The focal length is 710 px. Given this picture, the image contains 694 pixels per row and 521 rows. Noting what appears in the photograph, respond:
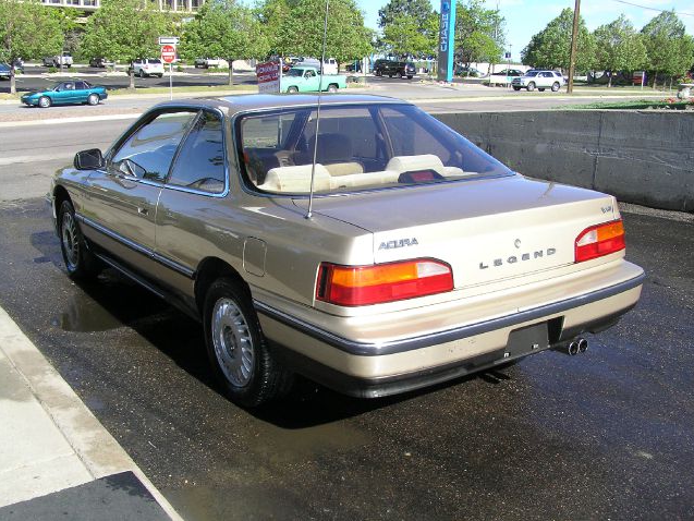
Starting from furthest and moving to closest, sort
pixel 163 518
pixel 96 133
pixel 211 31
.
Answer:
pixel 211 31 → pixel 96 133 → pixel 163 518

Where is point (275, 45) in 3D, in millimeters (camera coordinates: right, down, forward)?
(-5978, -17889, 58808)

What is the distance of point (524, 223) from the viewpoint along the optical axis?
11.0 ft

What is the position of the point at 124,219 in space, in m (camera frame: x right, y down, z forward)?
(-1.53, -0.28, 4.85)

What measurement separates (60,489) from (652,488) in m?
2.55

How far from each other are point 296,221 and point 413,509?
135 centimetres

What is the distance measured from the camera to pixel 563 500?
300cm

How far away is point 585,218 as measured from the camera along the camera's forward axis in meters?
3.60

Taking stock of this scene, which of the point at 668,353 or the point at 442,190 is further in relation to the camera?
the point at 668,353

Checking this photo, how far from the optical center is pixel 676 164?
855cm

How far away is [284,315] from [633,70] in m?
84.0

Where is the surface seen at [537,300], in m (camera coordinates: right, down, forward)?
(0.90, 0.19, 3.35)

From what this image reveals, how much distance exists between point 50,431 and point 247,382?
1.00 m

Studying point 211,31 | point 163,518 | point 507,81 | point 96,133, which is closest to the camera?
point 163,518

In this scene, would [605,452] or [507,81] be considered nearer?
[605,452]

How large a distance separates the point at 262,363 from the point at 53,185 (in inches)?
146

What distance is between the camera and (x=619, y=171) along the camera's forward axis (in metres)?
9.22

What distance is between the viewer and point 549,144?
33.4 feet

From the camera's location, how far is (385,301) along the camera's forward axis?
301 cm

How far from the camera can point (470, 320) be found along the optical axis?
10.3 ft

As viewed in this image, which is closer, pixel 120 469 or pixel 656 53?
pixel 120 469

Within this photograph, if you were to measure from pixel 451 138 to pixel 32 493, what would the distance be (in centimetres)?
307

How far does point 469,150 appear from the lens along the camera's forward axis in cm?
444
